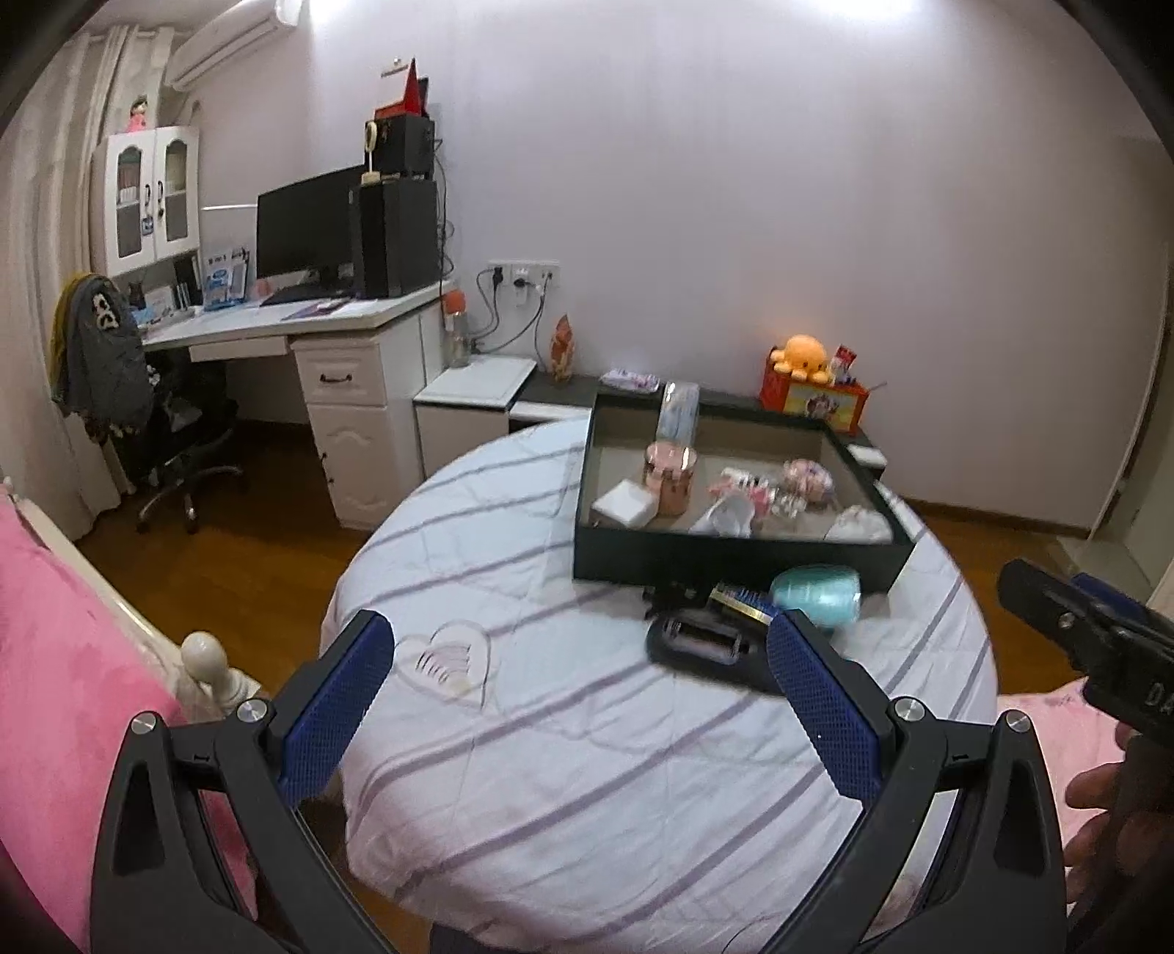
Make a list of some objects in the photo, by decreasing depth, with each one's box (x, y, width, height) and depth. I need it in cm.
clear plastic bottle: [442, 290, 29, 78]; 143.8 cm
orange plush toy: [770, 335, 61, 50]; 122.1 cm
black computer monitor: [256, 166, 107, 138]; 120.7 cm
white wall cabinet: [292, 305, 148, 224]; 112.0 cm
black speaker: [350, 178, 91, 121]; 108.0 cm
black speaker: [372, 114, 62, 65]; 96.4 cm
black storage box: [573, 391, 341, 203]; 31.0 cm

